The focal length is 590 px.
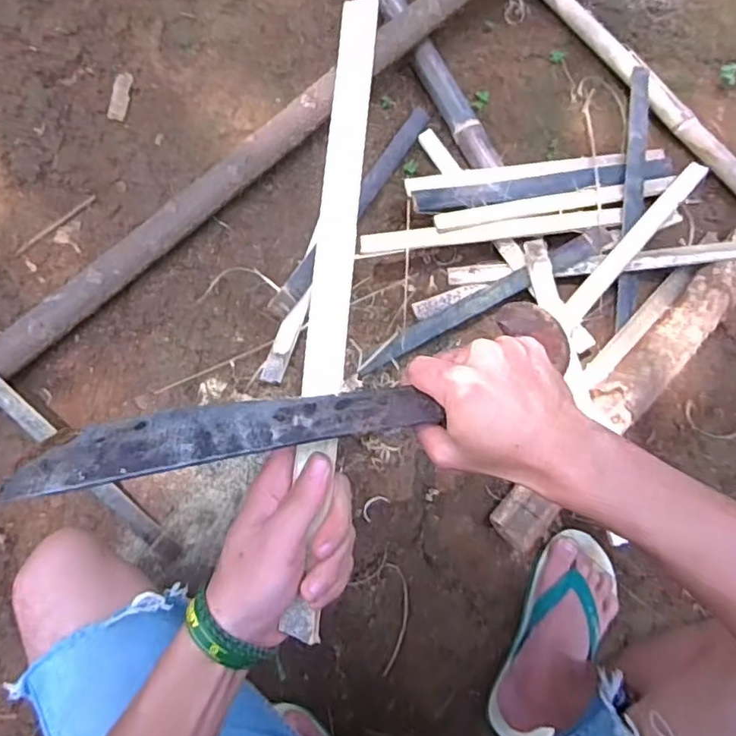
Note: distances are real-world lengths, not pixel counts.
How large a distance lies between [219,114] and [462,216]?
43.6 centimetres

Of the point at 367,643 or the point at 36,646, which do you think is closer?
the point at 36,646

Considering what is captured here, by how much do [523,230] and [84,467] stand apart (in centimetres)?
73.8

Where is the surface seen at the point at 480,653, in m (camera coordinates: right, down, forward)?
(0.141, 0.367, 0.827)

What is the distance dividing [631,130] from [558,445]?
76.7 cm

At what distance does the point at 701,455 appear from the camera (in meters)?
0.90

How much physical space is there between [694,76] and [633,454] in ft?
2.96

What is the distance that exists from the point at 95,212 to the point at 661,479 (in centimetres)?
85.2

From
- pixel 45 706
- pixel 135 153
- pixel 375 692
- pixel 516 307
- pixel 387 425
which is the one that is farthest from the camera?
pixel 135 153

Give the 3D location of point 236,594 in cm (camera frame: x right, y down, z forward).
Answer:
(-8.1, 13.2, 35.8)

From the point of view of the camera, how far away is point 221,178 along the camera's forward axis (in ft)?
2.74

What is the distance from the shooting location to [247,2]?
3.076ft

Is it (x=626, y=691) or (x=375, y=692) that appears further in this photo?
(x=375, y=692)

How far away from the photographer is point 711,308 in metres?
0.88

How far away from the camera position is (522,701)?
0.74 meters

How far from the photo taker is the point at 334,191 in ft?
1.28

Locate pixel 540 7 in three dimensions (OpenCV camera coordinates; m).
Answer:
(0.294, -0.629, 0.985)

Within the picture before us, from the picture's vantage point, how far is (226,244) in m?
0.89

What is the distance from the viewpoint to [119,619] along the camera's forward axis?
57.7 centimetres

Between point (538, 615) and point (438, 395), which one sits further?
point (538, 615)

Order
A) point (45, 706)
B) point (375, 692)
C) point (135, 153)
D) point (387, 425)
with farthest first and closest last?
point (135, 153)
point (375, 692)
point (45, 706)
point (387, 425)

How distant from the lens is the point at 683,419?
2.958ft

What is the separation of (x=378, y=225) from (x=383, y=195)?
0.05m
